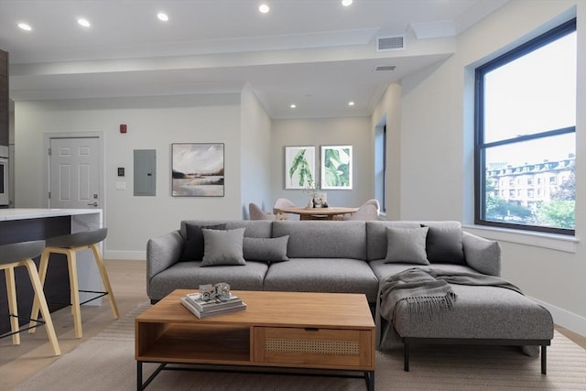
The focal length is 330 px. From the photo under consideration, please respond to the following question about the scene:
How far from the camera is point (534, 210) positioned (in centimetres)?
315

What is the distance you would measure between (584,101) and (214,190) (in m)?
4.33

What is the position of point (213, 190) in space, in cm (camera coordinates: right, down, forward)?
(-122, -8, 509)

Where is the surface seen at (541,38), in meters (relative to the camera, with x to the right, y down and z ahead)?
(2.29, -1.44, 3.06)

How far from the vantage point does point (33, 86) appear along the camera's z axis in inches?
197

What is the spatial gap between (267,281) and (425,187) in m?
2.74

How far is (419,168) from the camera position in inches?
173

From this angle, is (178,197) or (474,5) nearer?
(474,5)

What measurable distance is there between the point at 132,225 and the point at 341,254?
3661 millimetres

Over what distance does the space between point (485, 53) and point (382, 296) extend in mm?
2905

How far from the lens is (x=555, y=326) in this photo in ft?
8.82

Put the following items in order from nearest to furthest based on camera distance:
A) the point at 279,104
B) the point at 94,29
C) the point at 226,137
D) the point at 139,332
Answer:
1. the point at 139,332
2. the point at 94,29
3. the point at 226,137
4. the point at 279,104

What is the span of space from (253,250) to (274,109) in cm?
469

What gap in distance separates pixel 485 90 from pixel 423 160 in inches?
41.4

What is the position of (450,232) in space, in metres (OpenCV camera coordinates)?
(1.38, 0.32, 2.92)

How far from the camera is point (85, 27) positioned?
3.79 metres

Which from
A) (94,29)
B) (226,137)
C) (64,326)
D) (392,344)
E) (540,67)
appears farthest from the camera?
(226,137)

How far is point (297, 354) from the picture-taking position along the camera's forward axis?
1653 millimetres

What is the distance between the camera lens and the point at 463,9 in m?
3.53

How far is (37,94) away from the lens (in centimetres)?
524

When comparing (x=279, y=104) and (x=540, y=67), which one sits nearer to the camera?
(x=540, y=67)

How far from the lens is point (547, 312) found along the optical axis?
1.89 meters

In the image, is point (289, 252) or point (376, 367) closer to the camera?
point (376, 367)
